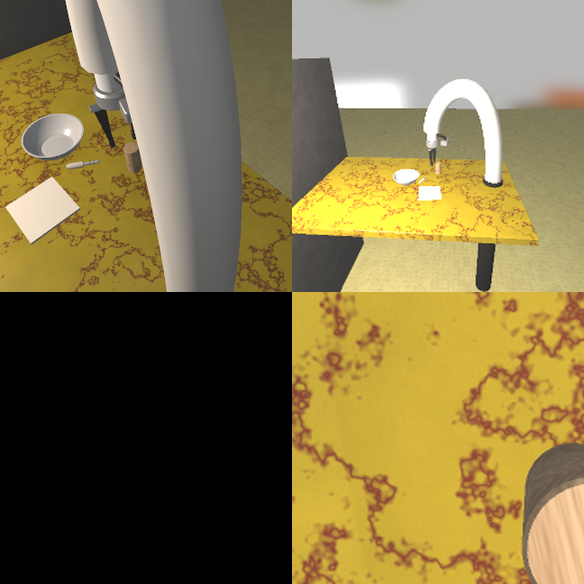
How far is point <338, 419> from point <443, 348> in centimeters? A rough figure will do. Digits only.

4

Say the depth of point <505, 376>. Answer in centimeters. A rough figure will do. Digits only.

15

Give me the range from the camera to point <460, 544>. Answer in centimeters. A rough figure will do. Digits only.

16

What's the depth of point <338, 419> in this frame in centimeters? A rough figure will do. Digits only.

16

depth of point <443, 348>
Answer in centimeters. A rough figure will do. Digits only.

16

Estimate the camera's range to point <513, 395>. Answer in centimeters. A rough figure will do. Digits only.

15

